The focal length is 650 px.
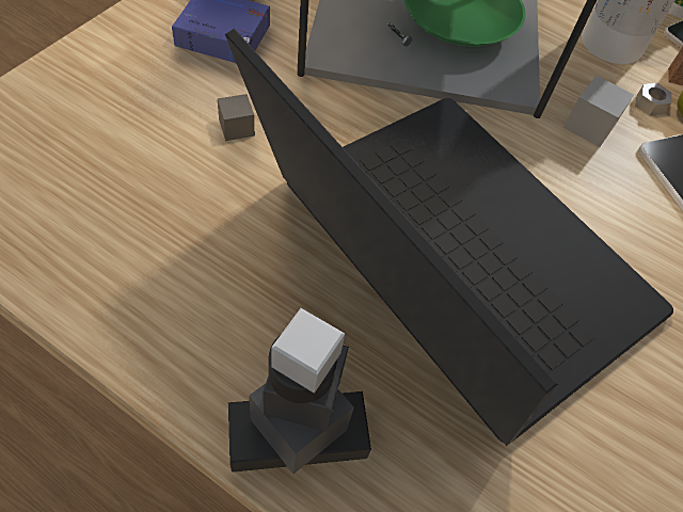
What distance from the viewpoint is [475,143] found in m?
0.660

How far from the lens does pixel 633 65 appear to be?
2.526 ft

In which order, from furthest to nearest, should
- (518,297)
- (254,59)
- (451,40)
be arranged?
(451,40) → (518,297) → (254,59)

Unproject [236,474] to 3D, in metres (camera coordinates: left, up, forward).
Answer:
(0.077, -0.159, 0.473)

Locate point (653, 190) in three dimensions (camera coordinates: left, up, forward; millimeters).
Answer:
(-319, 67, 664)

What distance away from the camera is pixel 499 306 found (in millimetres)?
556

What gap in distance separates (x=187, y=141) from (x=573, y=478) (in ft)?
1.502

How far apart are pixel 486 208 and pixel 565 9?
36.5cm

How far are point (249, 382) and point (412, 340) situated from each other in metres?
0.139

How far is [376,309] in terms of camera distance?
55.8cm

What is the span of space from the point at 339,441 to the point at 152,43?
0.488 metres

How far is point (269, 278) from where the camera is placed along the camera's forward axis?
0.565 m

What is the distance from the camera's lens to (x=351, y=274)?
575 mm

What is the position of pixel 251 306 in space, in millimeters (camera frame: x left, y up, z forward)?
(76, -43, 548)

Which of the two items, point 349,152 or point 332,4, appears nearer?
point 349,152

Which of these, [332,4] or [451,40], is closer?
[451,40]

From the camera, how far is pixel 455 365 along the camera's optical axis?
0.471 meters

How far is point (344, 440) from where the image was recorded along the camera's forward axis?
467 mm

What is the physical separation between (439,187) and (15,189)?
0.392 metres

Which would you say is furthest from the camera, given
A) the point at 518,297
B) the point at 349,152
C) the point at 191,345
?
the point at 349,152

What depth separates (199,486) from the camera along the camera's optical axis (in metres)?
1.133

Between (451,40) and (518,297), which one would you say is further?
(451,40)

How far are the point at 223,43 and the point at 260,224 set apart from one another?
8.85 inches
